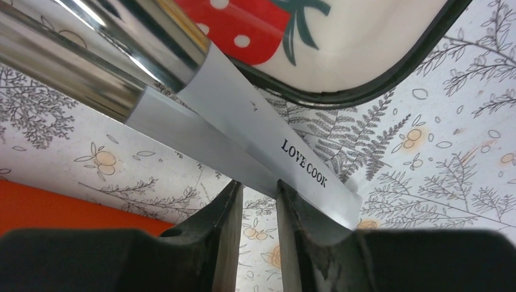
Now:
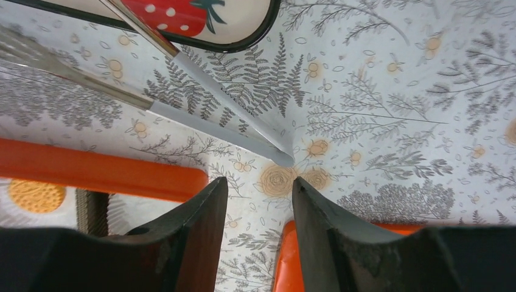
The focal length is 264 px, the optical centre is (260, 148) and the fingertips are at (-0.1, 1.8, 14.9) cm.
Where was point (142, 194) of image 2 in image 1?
out of view
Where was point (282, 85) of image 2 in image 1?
[360, 148]
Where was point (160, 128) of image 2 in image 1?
[143, 166]
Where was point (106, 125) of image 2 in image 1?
[36, 142]
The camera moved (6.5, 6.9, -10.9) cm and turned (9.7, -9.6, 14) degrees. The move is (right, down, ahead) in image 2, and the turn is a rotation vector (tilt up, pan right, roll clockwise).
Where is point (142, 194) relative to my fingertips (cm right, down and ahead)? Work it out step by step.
Match in image 1: out of view, so can't triangulate
Estimated depth ~ 22.3 cm
Right of the camera = (x - centre x) * depth / focal length = (142 - 260) * 22.3 / 264 = -10.0 cm
Down from the camera = (y - centre y) * depth / focal length = (194 - 148) * 22.3 / 264 = 3.9 cm
Offset = (right, down, depth) - fingertips = (-10.0, 3.9, 22.3) - (-0.1, 1.8, 14.9) = (-9.9, 2.1, 7.4) cm
Between the fingers? no
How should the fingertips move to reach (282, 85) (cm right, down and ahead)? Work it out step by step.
Match in image 1: (360, 148)
Lens distortion: small
Corrected for the turn = (360, 148) rotated by (-9.7, 9.6, -14) degrees = (417, 162)
Parallax in x = 417 - 282 = 135 px
Pixels from centre = 417 - 260 = 157 px
Depth = (focal length * move right - pixels from centre * move ahead) / parallax = (264 * 6.5 - 157 * (-10.9)) / 135 = (1716 - (-1711.3)) / 135 = 3427.3 / 135 = 25.4 cm
Right of the camera = (x - centre x) * depth / focal length = (282 - 260) * 25.4 / 264 = 2.1 cm
Down from the camera = (y - centre y) * depth / focal length = (85 - 148) * 25.4 / 264 = -6.1 cm
Offset = (right, down, depth) - fingertips = (2.1, -6.1, 25.4) - (-0.1, 1.8, 14.9) = (2.2, -7.9, 10.5) cm
Between the fingers? no
